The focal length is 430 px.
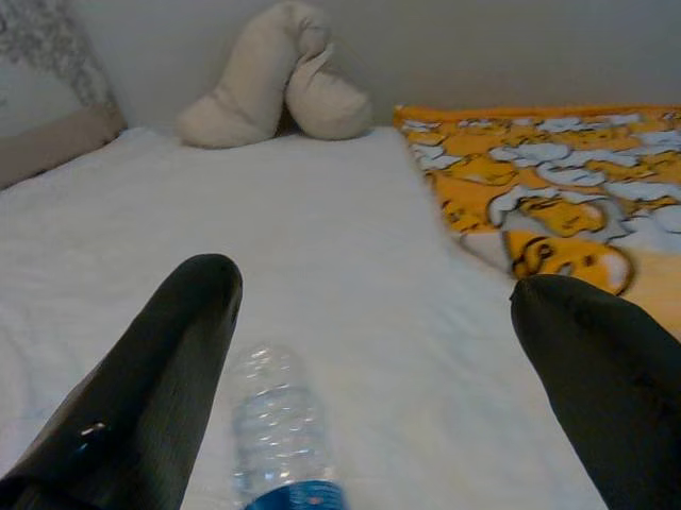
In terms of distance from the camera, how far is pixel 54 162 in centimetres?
91.6

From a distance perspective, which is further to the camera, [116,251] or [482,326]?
[116,251]

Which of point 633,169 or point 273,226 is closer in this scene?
point 273,226

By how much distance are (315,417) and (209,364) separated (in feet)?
0.804

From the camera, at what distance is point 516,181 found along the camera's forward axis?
2.241 ft

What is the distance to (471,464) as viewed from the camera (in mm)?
275

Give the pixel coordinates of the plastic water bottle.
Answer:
(279,446)

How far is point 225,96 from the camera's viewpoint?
1.003 metres

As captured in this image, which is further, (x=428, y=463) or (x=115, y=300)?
(x=115, y=300)

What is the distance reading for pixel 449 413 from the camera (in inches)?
12.23

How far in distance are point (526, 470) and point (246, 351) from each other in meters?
0.229

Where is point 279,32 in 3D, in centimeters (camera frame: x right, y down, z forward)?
(-13.5, -48.8, 95.8)

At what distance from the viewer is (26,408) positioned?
1.072ft

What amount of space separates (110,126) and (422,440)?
45.62 inches

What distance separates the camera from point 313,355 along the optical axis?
1.209 feet

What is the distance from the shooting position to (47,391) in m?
0.342

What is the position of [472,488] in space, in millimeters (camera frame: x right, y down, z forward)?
(81, 144, 262)

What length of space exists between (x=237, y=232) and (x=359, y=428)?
366 millimetres
